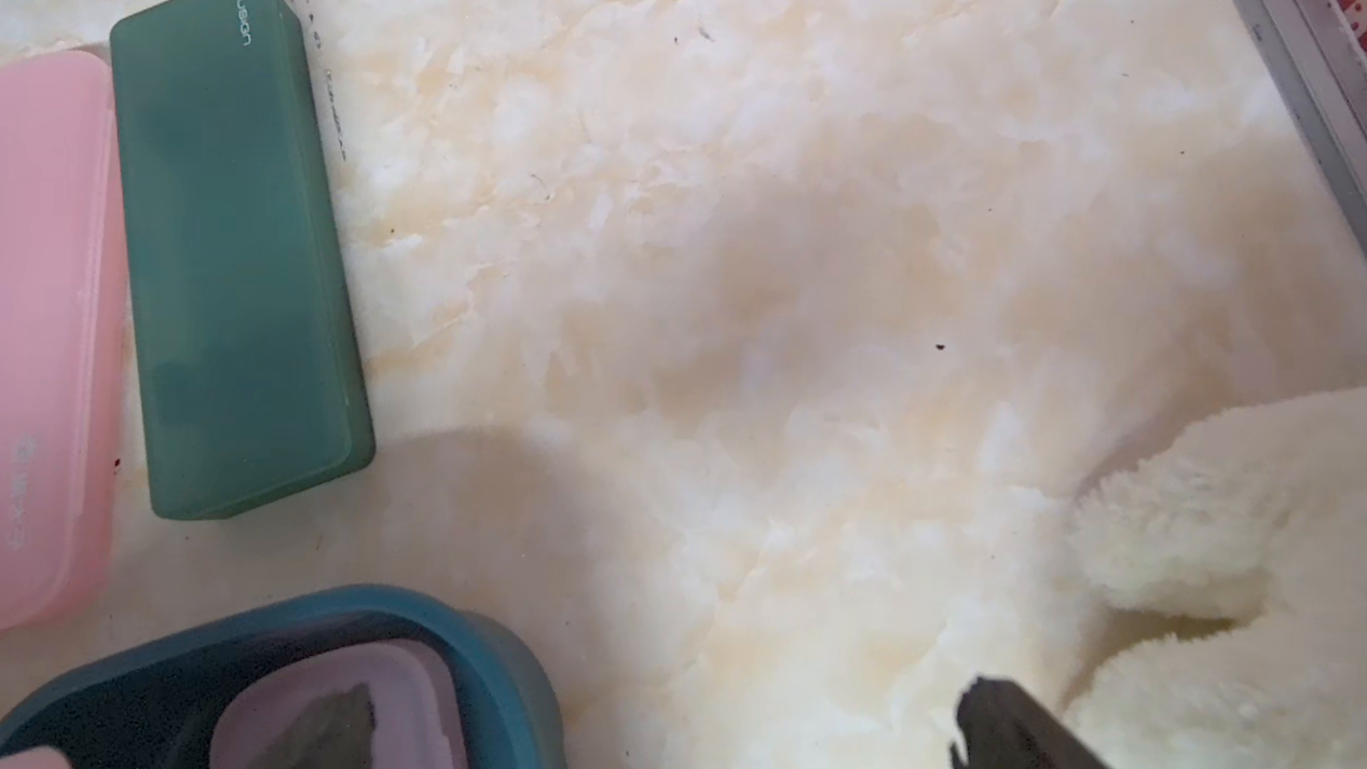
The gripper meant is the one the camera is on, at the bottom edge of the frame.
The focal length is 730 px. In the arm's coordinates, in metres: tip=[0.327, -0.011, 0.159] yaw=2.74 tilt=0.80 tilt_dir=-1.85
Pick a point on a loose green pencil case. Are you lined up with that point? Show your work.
Loose green pencil case: pixel (236, 246)
Spot straight below the gripper: (729, 667)
Gap right in the image ≈ -0.182 m
Gap up in the image ≈ 0.138 m
Image right, in the arm's axes = (cos(yaw), sin(yaw)) = (cos(2.74), sin(2.74)) = (-0.920, 0.391)
Image up, in the arm's axes = (-sin(yaw), cos(yaw)) = (-0.391, -0.920)
Move = gap right × image right + gap up × image up = -0.182 × (-0.920, 0.391) + 0.138 × (-0.391, -0.920) = (0.113, -0.198) m
New position = tip + move = (0.327, -0.011) + (0.113, -0.198) = (0.440, -0.209) m
Length of the move = √(0.113² + (-0.198)²) = 0.228 m
Lined up (within 0.02 m)? 0.228 ≥ 0.02, so no
